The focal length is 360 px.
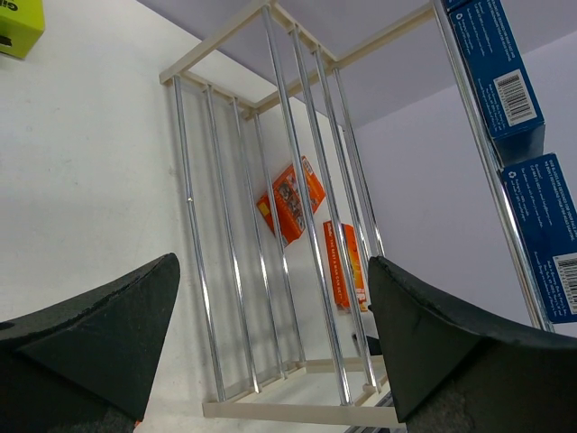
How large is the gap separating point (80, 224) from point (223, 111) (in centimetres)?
32.0

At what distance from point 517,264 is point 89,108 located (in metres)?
0.442

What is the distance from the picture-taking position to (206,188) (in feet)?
1.690

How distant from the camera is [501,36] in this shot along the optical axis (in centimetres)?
25.8

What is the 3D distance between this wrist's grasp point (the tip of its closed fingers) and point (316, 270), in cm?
19.9

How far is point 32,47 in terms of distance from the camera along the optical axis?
1.196 ft

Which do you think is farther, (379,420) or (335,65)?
(335,65)

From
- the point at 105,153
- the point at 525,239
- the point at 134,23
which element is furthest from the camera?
the point at 134,23

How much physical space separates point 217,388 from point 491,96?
397 mm

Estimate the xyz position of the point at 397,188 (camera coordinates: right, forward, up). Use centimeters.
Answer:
(30.9, 99.0, 8.8)

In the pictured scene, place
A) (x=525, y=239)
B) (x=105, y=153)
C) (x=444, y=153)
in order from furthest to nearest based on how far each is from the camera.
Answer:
(x=444, y=153) > (x=105, y=153) > (x=525, y=239)

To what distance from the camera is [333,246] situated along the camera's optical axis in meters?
0.783

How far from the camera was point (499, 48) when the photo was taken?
0.258 meters

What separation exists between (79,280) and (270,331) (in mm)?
289

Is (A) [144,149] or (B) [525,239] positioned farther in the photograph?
(A) [144,149]

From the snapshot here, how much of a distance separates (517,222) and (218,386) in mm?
347

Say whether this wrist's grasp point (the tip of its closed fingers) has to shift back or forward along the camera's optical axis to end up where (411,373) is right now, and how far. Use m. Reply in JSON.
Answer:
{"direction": "back", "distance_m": 0.051}

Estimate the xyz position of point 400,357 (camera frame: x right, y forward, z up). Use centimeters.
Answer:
(3.5, 10.8, -4.2)

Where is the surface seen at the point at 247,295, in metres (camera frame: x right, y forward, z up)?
(-0.058, 0.522, -0.110)

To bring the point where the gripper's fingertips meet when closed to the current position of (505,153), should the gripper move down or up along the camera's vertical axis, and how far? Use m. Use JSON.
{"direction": "up", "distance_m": 0.068}

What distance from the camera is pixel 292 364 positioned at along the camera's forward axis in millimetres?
551

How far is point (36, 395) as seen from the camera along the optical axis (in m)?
0.065

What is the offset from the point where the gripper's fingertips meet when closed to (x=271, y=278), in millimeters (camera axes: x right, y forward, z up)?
(-19, 430, -77)

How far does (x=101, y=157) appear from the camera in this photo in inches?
15.49

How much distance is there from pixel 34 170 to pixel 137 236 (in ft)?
0.388

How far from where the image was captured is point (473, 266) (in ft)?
2.858

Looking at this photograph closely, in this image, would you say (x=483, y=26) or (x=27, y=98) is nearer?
(x=483, y=26)
